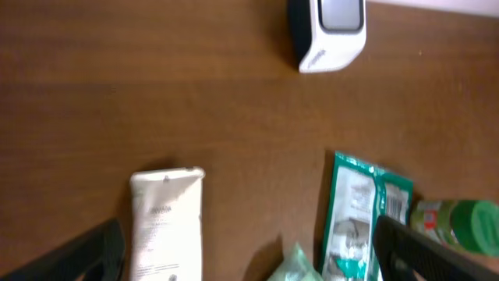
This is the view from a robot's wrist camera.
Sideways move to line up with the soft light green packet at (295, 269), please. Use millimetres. right: 50 millimetres
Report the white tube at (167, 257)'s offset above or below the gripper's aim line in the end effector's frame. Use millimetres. down: 127 millimetres
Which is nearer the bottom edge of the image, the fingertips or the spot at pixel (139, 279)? the spot at pixel (139, 279)
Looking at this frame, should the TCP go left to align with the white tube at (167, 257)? yes
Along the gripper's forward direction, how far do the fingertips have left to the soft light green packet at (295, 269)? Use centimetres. about 11.8 centimetres
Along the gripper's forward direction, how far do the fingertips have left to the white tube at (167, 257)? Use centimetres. about 9.1 centimetres
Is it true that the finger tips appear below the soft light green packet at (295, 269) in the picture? no
